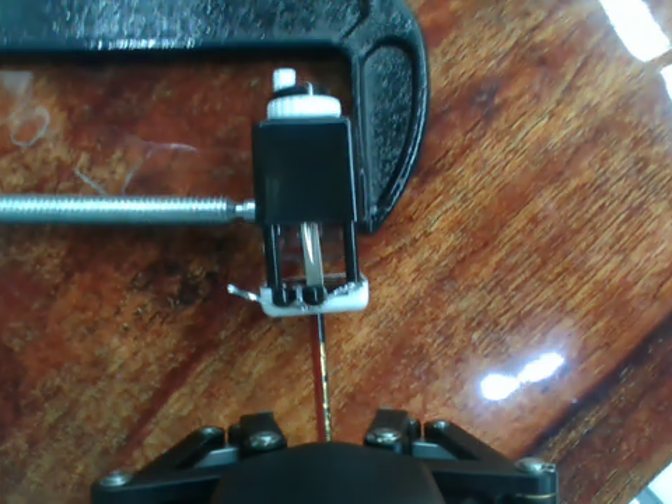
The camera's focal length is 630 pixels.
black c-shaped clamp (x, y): column 382, row 84
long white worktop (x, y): no long white worktop in view
